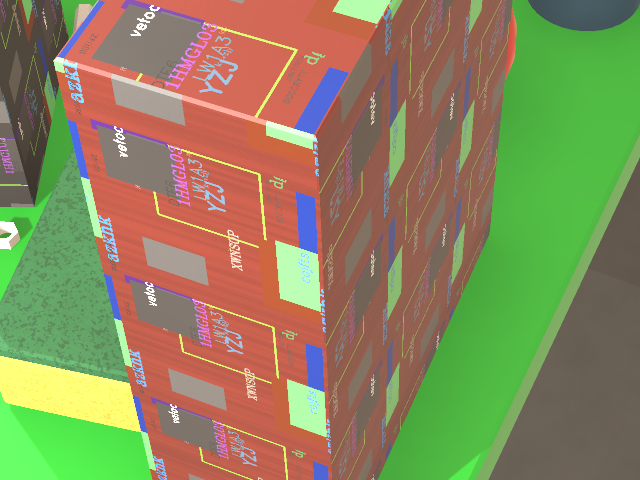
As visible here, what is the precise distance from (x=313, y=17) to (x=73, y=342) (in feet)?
0.65

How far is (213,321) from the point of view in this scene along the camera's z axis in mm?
410

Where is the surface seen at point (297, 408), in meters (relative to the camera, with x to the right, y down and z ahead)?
(-0.006, 0.047, 0.428)

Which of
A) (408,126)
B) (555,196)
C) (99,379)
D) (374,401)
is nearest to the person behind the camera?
(408,126)

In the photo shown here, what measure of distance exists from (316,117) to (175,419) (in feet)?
0.52

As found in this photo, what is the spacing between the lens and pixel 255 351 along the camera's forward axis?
1.355ft

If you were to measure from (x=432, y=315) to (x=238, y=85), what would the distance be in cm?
20.0

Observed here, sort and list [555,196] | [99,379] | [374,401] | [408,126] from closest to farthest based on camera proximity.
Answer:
[408,126] → [374,401] → [99,379] → [555,196]

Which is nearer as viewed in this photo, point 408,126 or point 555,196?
point 408,126

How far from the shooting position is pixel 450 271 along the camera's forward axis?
0.53 metres

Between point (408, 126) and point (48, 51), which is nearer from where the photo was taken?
point (408, 126)

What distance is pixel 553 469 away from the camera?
1313mm

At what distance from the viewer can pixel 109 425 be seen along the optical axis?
0.54 metres

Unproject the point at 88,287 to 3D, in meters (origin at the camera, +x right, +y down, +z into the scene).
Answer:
(-0.080, 0.016, 0.527)

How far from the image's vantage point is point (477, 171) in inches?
20.53

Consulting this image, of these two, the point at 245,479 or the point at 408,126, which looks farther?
the point at 245,479

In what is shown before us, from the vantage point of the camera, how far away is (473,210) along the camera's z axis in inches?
21.14

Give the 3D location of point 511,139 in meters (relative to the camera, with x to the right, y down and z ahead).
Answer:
(0.077, -0.040, 0.615)

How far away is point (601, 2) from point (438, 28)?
0.25 m

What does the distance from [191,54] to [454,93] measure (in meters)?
0.12

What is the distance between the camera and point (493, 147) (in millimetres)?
536

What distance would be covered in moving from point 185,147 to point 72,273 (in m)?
0.19

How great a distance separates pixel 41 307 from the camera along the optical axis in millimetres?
523
